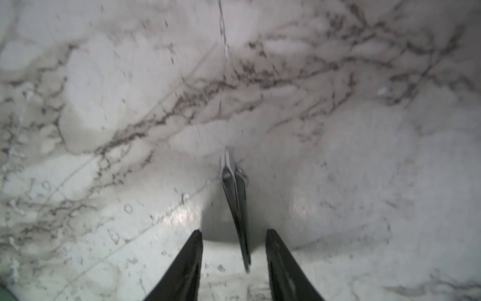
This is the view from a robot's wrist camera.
Tell me how far into the scene the small clipper at (233, 177) sits, measured from the camera. Use millimeters. A rough figure will do. approximately 88 millimetres
How far do you have to raise or lower the gripper, in its own frame, to point straight at the small clipper at (233, 177)? Use millimeters. A rough figure will do. 35 millimetres up
